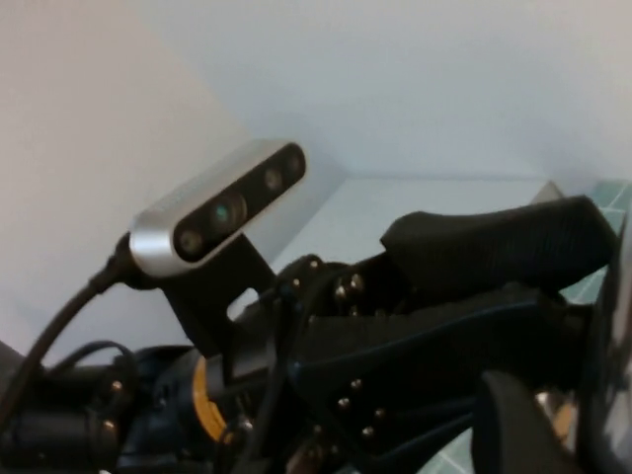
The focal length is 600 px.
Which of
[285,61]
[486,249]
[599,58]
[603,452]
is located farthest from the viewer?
[285,61]

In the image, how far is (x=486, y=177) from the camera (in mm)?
831

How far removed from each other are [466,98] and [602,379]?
2.195ft

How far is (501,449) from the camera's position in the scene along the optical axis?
0.09m

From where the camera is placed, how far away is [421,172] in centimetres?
89.8

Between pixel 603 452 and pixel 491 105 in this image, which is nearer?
pixel 603 452

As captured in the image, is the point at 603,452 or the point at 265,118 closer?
the point at 603,452

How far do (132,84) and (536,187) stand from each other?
0.62 meters

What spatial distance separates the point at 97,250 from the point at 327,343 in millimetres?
841

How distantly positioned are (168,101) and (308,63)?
0.905 feet

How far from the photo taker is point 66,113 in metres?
0.89

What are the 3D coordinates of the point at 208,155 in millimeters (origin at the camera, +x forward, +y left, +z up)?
(1029, 181, 162)

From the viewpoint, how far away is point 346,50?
0.77 m

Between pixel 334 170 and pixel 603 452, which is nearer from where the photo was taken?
pixel 603 452

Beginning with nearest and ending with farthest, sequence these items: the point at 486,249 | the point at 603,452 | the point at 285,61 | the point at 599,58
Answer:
the point at 603,452 → the point at 486,249 → the point at 599,58 → the point at 285,61

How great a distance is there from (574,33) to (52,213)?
0.72 m

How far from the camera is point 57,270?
90.4cm

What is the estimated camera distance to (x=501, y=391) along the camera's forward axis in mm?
103

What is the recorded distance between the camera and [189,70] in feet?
3.27

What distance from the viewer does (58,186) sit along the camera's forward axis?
0.89 meters

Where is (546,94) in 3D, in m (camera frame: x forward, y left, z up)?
(0.664, -0.255, 0.171)

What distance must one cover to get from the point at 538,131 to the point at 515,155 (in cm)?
5.5

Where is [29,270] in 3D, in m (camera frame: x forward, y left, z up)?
(0.879, 0.415, -0.029)
